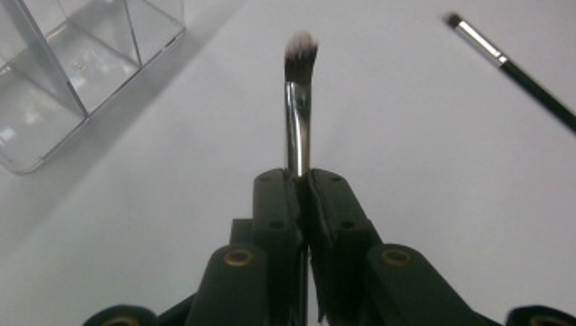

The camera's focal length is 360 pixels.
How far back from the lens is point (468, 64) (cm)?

Around 25.6 cm.

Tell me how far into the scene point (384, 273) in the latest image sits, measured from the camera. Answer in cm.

Around 6.8 cm.

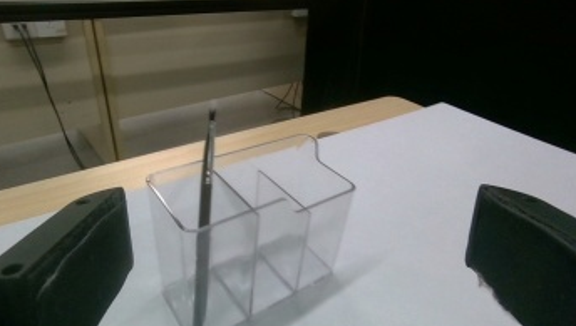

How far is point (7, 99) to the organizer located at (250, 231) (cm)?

Around 131.1 cm.

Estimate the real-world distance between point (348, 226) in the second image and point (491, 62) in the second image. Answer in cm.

Around 100.1 cm.

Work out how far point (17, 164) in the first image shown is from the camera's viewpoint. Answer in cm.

Around 16.0 cm.

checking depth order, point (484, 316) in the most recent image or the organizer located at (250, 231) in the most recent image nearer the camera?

The organizer located at (250, 231) in the most recent image.

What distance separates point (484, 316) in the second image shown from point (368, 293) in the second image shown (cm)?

Around 8.6 cm.

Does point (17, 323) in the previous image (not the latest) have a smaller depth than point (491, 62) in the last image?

Yes.

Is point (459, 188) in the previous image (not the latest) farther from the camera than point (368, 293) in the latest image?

No.

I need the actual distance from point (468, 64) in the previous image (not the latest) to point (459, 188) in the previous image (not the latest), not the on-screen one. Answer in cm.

Around 9.4 cm.

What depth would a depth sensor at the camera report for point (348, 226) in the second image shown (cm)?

Around 35.2 cm.

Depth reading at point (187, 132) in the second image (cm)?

Around 181.1 cm.

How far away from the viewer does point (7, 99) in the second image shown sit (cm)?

Around 112.8 cm.

